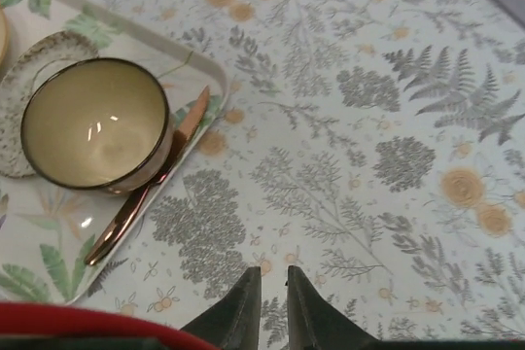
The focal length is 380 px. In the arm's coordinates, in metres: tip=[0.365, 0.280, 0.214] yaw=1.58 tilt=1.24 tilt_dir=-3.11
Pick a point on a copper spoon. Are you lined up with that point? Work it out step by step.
Copper spoon: pixel (123, 221)
Going straight down, the gripper lands at: (292, 329)
Gap right in the image ≈ -0.159 m
Gap up in the image ≈ 0.099 m
Image right, in the arm's axes = (cos(yaw), sin(yaw)) = (cos(1.58), sin(1.58)) = (-0.009, 1.000)
Image up, in the arm's axes = (-sin(yaw), cos(yaw)) = (-1.000, -0.009)
Move = gap right * image right + gap up * image up = -0.159 * (-0.009, 1.000) + 0.099 * (-1.000, -0.009) = (-0.098, -0.160) m
New position = tip + move = (0.365, 0.280) + (-0.098, -0.160) = (0.267, 0.120) m
Distance to move = sqrt((-0.098)^2 + (-0.160)^2) = 0.188 m
Lined up (within 0.02 m)? 0.188 >= 0.02, so no
